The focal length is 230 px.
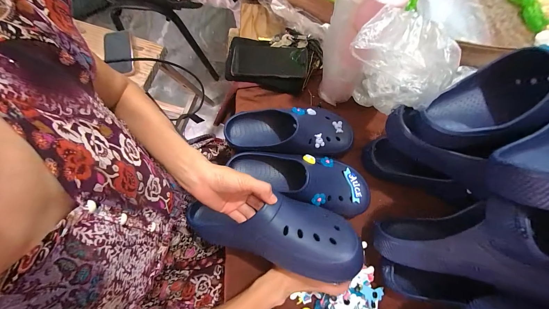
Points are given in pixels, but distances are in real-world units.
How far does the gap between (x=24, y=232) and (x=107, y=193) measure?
0.254 feet

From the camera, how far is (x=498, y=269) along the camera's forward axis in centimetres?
31.8

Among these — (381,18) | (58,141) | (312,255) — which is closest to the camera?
(58,141)

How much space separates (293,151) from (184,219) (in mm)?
247

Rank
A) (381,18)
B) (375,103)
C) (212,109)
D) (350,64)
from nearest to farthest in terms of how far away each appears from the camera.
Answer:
1. (381,18)
2. (375,103)
3. (350,64)
4. (212,109)

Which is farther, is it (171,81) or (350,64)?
(171,81)

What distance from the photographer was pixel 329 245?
321 mm

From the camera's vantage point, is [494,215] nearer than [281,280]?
Yes

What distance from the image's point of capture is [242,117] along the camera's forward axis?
1.565 feet

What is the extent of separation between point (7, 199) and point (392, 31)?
38.2 cm

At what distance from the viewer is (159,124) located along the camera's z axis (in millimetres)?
361

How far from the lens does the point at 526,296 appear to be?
12.00 inches

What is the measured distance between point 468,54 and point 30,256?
69.9cm

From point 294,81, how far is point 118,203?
395 millimetres

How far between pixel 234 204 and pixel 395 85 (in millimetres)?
299

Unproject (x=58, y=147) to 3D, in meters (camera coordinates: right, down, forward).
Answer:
(-0.183, -0.006, 0.197)

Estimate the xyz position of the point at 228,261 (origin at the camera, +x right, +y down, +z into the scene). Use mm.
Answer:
(-87, 202, 436)

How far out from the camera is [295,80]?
508mm

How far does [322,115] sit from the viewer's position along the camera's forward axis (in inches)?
18.83

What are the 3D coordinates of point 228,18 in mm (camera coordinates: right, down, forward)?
(-294, -858, 1469)

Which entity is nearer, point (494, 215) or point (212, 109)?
point (494, 215)

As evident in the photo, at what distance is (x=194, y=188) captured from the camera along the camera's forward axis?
32.1 centimetres

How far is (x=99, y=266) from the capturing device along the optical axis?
0.227 meters
